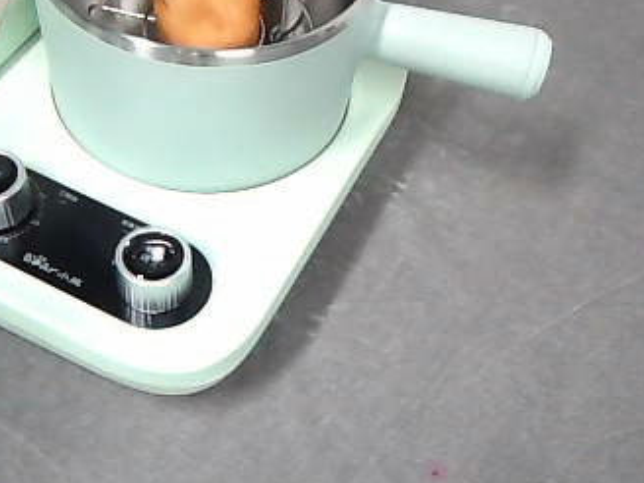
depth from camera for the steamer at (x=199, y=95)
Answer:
37cm
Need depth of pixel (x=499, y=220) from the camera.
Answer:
51cm
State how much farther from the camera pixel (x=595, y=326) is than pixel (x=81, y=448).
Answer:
8cm
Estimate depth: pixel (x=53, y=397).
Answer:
41cm
